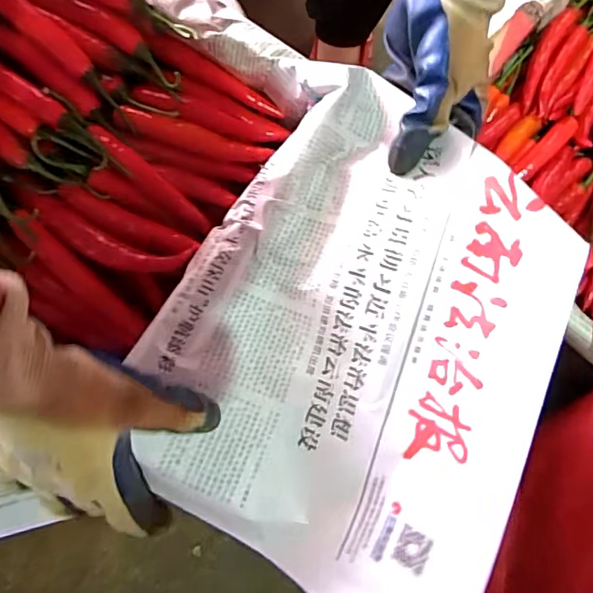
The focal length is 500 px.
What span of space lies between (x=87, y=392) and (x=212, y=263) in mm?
111

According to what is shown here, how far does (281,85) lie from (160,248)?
0.507ft

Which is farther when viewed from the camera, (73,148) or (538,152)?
(538,152)

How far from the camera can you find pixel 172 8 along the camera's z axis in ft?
1.231

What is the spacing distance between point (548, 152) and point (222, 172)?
32.4 cm

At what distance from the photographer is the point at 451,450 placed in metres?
0.272

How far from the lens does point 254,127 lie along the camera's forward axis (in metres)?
0.404

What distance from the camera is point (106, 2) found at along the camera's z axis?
1.221 ft

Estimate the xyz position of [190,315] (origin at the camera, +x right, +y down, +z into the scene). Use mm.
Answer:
(-66, 10, 330)

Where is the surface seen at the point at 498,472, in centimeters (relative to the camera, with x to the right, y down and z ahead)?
(10.4, 8.8, 25.4)

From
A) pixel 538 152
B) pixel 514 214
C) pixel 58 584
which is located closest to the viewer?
pixel 514 214

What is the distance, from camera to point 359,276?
0.310 metres

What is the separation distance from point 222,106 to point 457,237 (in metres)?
0.228

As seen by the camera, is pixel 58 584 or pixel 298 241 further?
pixel 58 584

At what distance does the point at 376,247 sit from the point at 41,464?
213 millimetres

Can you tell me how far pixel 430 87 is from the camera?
11.49 inches

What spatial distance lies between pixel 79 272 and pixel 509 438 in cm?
30.8

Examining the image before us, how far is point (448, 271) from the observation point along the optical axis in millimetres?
285

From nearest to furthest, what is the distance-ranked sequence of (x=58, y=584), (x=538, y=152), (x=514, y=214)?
(x=514, y=214), (x=538, y=152), (x=58, y=584)

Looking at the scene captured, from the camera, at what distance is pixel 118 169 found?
0.384m

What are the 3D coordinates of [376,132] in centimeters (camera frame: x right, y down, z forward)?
(5.9, -11.9, 34.5)

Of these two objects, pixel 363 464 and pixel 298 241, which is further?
pixel 298 241

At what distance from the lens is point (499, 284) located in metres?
0.271
